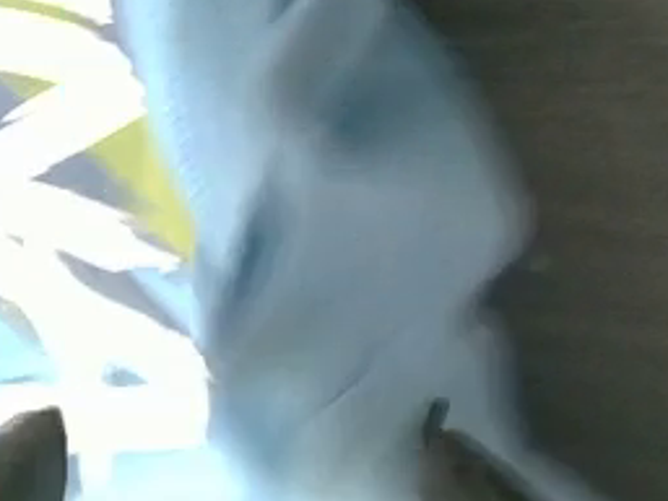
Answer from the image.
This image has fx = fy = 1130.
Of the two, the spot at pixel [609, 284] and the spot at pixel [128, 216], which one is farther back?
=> the spot at pixel [128, 216]
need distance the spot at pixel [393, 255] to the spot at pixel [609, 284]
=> about 0.054m
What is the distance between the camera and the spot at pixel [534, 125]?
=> about 0.286m
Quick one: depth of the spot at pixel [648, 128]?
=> about 0.272m
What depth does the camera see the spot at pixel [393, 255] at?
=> about 0.290m
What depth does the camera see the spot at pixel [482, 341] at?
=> about 0.303m
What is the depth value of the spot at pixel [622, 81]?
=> about 0.272m
